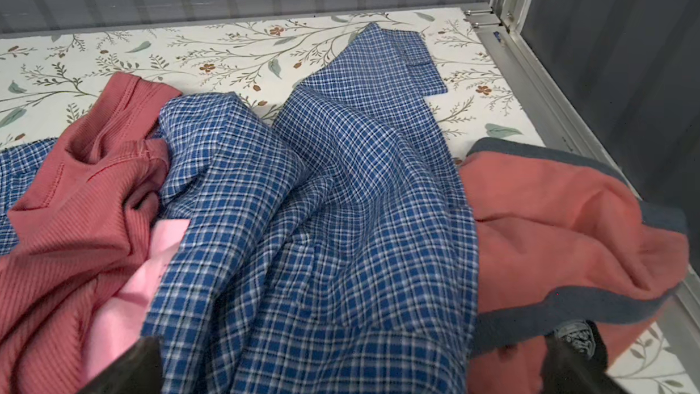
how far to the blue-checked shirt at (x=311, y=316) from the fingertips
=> 7.5cm
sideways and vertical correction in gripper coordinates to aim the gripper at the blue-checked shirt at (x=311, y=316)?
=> 1.7cm left / 5.0cm down
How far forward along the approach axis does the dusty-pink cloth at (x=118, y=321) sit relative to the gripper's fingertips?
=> 4.4cm
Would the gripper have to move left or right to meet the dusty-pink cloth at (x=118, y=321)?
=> left
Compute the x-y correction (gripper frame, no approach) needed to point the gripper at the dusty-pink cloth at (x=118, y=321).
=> 9.1cm left / 4.0cm down
